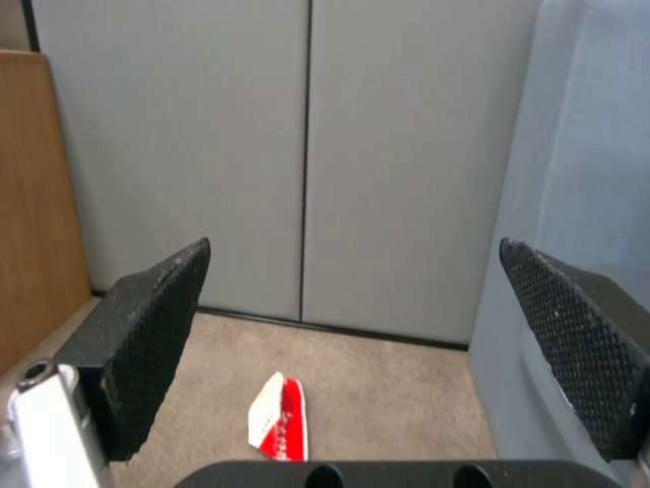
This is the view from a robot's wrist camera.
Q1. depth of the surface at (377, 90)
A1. 598 mm

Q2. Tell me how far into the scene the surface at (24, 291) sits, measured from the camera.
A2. 670 mm

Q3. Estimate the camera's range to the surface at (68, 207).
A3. 755 mm

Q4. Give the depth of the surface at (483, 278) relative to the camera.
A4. 682 mm

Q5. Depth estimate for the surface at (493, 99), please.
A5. 572 mm

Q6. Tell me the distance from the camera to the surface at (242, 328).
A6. 793 mm

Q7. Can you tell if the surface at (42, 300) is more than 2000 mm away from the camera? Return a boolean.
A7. false

